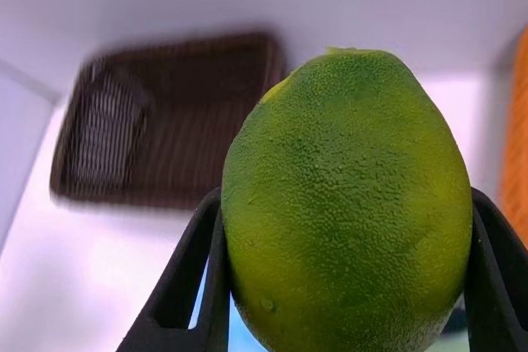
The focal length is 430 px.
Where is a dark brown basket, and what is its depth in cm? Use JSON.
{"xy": [165, 98], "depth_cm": 57.1}
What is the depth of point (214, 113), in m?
0.55
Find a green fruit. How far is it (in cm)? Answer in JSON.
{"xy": [348, 195], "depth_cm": 8.1}
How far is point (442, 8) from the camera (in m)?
0.35
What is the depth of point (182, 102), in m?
0.57
